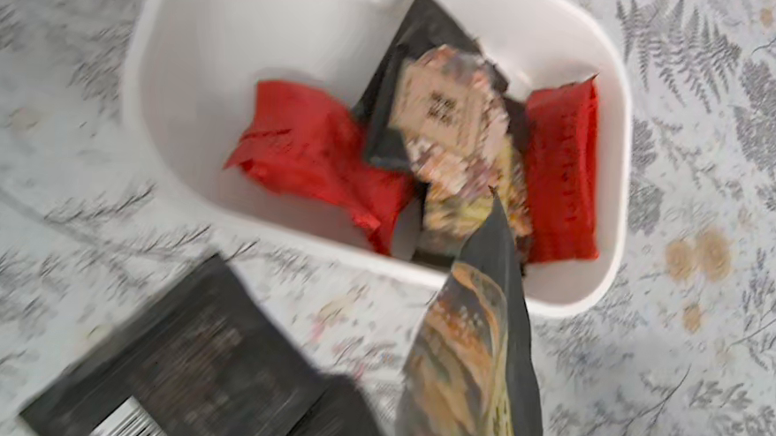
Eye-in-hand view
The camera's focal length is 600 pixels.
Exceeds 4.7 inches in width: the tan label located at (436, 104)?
No
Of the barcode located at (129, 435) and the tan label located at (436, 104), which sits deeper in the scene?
The tan label
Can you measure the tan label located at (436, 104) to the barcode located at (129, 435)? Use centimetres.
Around 18.7 centimetres
